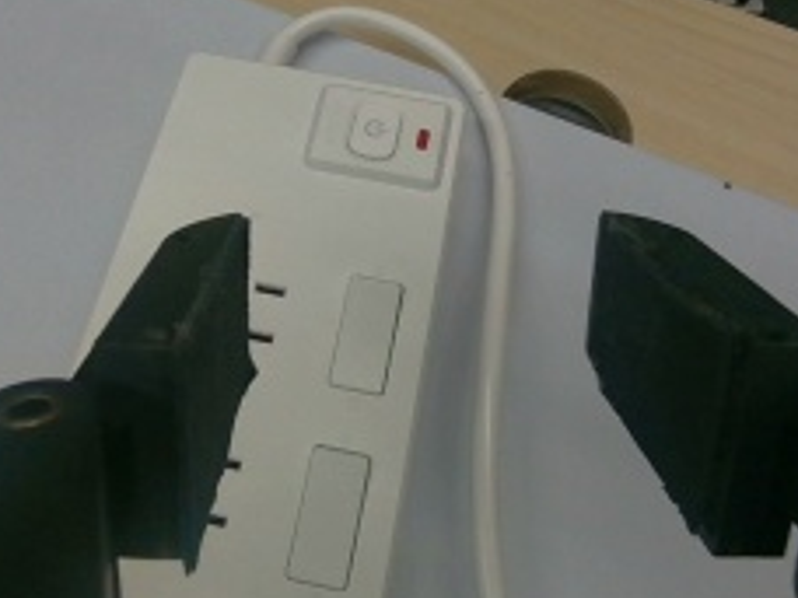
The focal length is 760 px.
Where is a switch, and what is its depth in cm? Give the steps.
Position in the image: (372, 299)
Edges: (355, 390), (377, 280)
Apparent span = sqrt((377 - 355)^2 + (390 - 280)^2) = 112 px
Real span ≈ 2.8 cm
Depth = focal length * real span / apparent span = 760 * 2.8 / 112 = 19.0 cm
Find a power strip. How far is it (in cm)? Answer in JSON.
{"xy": [306, 148], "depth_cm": 21.4}
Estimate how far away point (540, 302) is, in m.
0.221
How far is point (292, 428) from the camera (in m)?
0.180
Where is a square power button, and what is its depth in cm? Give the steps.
Position in the image: (376, 141)
Edges: (312, 123), (446, 147)
Apparent span = sqrt((446 - 312)^2 + (147 - 123)^2) = 136 px
Real span ≈ 3.8 cm
Depth = focal length * real span / apparent span = 760 * 3.8 / 136 = 21.2 cm
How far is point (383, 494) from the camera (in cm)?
17.4
